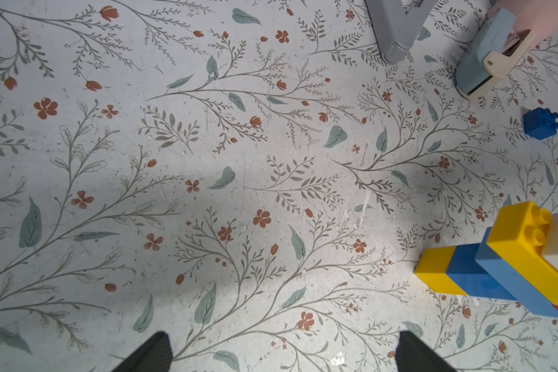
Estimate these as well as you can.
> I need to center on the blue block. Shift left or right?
Right, no doubt.
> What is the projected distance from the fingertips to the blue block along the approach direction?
Something like 6.7 cm.
